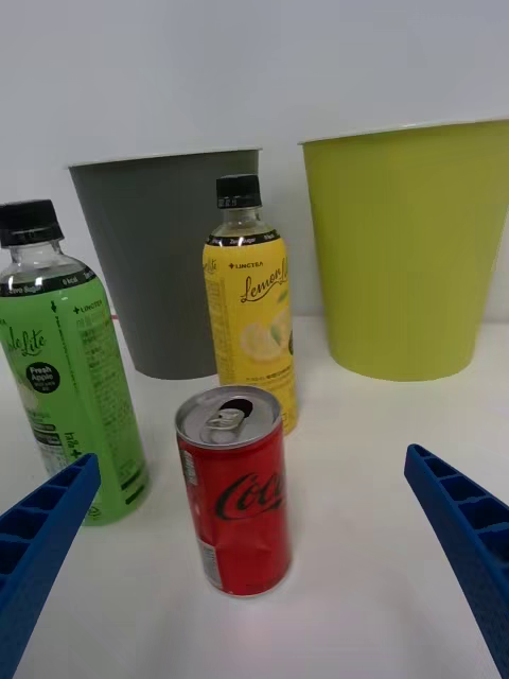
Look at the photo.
To grab the gray bin at (148, 234), should the gripper move toward the right or left side of the image?
Options: right | left
left
From the camera's spot, on which side of the red can at (232, 456) should I tell someone to look for the green bottle at (57, 331), left or right?
Options: right | left
left
If a point cloud filter discards everything beyond a cutoff distance, which of the yellow bottle at (246, 270) or the red can at (232, 456) could survive while the other is cut?
Options: the red can | the yellow bottle
the red can
To widen the gap between the yellow bottle at (246, 270) and the green bottle at (57, 331) by moving only the yellow bottle at (246, 270), should it be shoved left or right in the image?
Options: left | right
right
